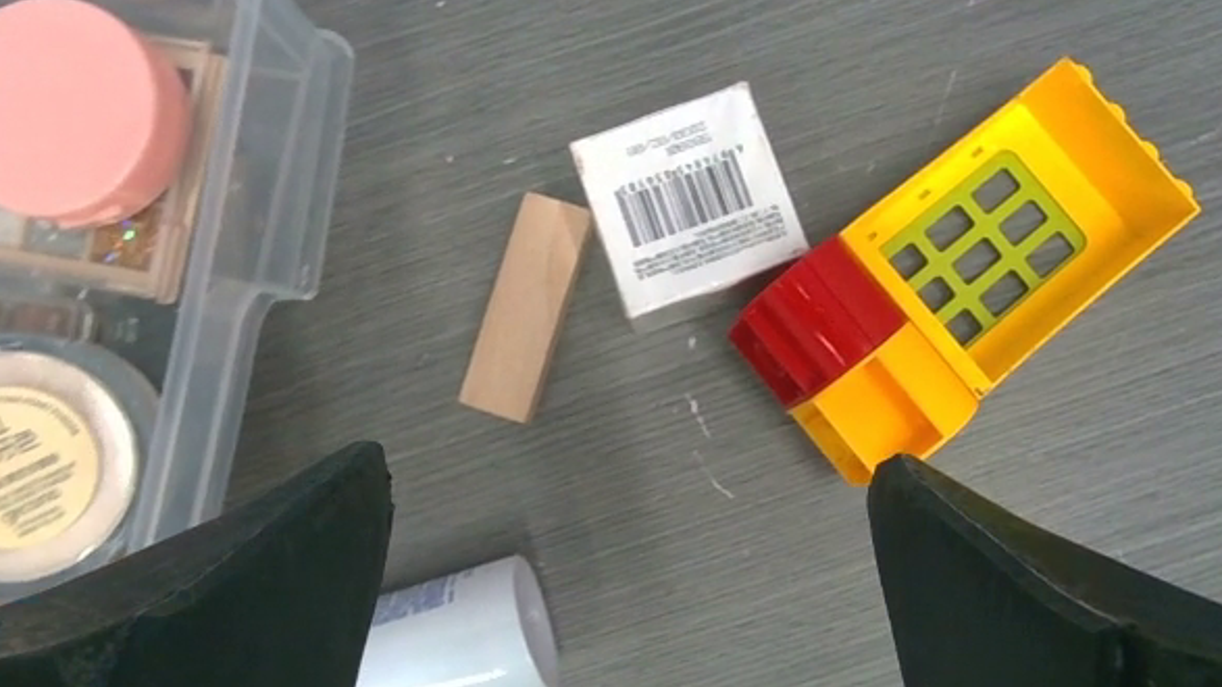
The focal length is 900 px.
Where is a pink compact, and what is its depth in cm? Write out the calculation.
Position in the image: (63, 98)
Endpoints: (37, 216), (93, 5)
Size in pixels = sqrt((93 - 37)**2 + (216 - 5)**2) = 218 px
Real size ~ 5.3 cm
Distance = focal length * real size / size in pixels = 900 * 5.3 / 218 = 21.9 cm
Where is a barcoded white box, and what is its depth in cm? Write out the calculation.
Position in the image: (683, 182)
Endpoints: (657, 112), (721, 293)
Size in pixels = sqrt((721 - 657)**2 + (293 - 112)**2) = 192 px
Real size ~ 5.7 cm
Distance = focal length * real size / size in pixels = 900 * 5.7 / 192 = 26.7 cm
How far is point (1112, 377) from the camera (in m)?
0.303
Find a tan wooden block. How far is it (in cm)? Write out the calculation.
Position in the image: (542, 259)
Endpoints: (494, 412), (560, 202)
Size in pixels = sqrt((560 - 494)**2 + (412 - 202)**2) = 220 px
Real size ~ 7.4 cm
Distance = focal length * real size / size in pixels = 900 * 7.4 / 220 = 30.3 cm
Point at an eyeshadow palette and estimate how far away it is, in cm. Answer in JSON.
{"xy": [125, 255], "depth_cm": 23.8}
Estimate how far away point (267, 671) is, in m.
0.102
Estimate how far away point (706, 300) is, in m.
0.283
